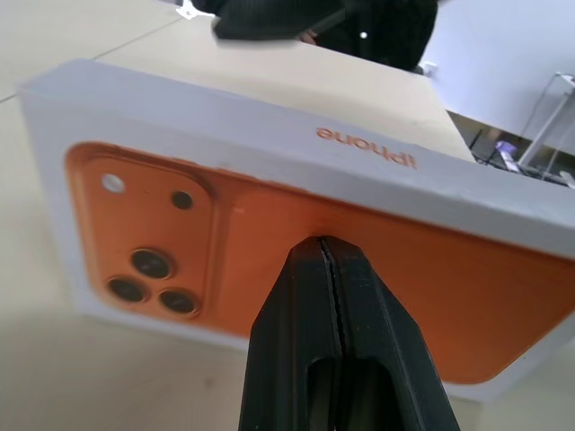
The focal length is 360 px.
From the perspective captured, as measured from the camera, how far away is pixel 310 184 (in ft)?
0.29

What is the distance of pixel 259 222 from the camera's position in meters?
0.10

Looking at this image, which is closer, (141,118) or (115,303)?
(141,118)

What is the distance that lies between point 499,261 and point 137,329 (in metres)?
0.12

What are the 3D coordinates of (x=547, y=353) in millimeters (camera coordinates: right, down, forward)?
(86, 45, 116)

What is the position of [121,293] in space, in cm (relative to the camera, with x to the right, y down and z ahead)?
(-5.8, 2.6, 12.2)

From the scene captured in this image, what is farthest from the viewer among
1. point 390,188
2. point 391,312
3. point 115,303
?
point 115,303

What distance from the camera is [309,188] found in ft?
0.30

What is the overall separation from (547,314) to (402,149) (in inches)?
2.61

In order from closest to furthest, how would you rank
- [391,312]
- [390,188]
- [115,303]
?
[391,312]
[390,188]
[115,303]

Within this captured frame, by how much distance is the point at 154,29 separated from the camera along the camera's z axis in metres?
0.45

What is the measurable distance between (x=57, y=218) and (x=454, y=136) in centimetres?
42.0

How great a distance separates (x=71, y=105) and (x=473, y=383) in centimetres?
15.7

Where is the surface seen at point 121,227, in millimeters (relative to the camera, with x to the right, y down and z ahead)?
(-49, 3, 105)

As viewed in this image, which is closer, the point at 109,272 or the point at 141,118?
the point at 141,118

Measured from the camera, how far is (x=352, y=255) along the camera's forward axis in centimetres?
7.9

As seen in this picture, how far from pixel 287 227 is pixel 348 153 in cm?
2.6

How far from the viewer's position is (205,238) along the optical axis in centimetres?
10.4

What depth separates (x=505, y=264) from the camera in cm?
9.6

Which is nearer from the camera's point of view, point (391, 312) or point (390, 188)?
point (391, 312)

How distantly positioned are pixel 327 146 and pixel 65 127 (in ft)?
0.22

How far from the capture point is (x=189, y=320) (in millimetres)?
130

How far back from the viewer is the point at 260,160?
0.09 meters
